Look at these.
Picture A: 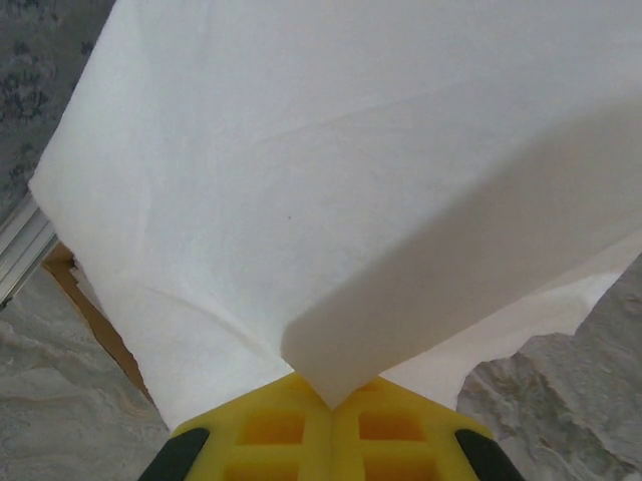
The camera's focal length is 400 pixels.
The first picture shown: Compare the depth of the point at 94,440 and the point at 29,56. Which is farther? point at 94,440
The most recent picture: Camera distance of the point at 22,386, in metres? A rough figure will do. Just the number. 0.30
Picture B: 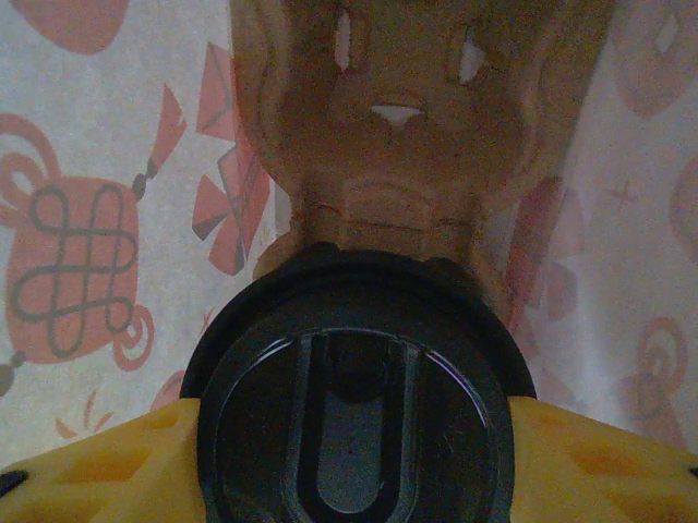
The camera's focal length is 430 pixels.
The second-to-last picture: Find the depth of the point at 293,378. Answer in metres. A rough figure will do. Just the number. 0.08
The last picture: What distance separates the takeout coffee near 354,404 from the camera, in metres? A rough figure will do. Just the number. 0.08
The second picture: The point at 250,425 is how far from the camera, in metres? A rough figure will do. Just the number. 0.08
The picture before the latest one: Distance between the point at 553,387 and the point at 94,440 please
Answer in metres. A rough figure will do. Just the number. 0.38
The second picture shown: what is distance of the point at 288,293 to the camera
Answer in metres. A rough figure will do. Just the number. 0.09
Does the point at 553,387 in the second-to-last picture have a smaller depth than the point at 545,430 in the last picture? No.
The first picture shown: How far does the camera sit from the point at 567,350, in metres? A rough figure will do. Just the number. 0.35
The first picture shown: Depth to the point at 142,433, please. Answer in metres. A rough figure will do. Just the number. 0.31
